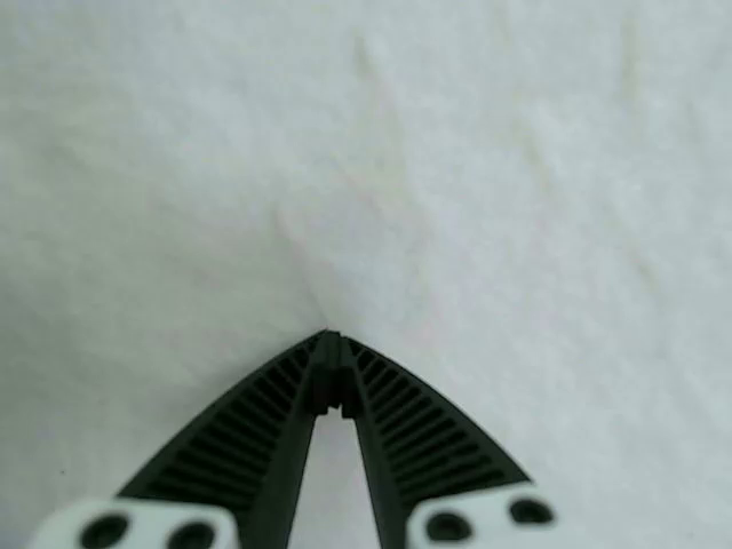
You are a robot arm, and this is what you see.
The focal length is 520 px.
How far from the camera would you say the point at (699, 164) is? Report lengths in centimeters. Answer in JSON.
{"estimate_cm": 13.2}
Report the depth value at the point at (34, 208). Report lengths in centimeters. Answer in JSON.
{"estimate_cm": 11.9}
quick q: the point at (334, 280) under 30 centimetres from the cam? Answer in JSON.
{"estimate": true}
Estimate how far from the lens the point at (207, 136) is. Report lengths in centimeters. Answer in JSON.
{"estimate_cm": 11.7}
